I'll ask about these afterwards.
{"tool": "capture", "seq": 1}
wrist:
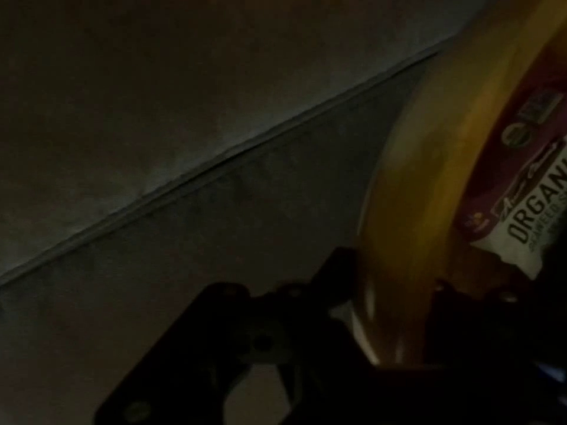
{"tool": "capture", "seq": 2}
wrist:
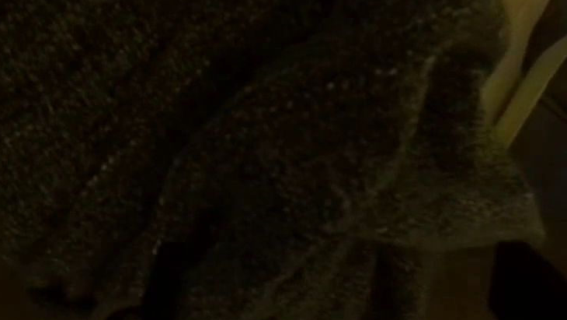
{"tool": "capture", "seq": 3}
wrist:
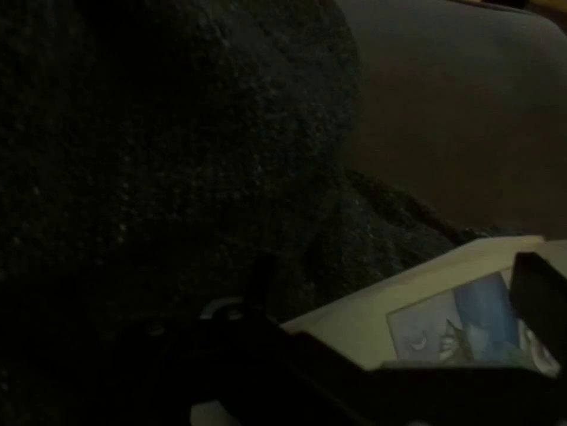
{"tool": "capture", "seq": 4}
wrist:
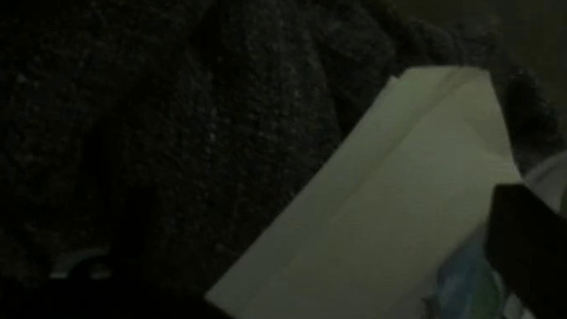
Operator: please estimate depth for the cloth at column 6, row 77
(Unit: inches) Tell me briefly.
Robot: Somewhere near 6.6 inches.
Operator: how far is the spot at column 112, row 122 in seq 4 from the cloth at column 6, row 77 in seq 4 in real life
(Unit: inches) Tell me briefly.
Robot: Roughly 1.6 inches.
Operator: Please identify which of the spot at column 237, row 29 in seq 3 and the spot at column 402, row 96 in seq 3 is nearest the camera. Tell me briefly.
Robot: Going with the spot at column 237, row 29 in seq 3.
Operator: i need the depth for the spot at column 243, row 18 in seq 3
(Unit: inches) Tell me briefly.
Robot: Somewhere near 6.4 inches.
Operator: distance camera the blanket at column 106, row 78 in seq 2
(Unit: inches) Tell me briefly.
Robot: It's about 8.0 inches away.
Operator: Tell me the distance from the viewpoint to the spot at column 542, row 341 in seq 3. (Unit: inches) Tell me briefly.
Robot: I'd estimate 5.3 inches.
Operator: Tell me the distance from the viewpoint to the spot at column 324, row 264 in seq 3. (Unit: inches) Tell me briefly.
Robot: It's roughly 7.9 inches from the lens.
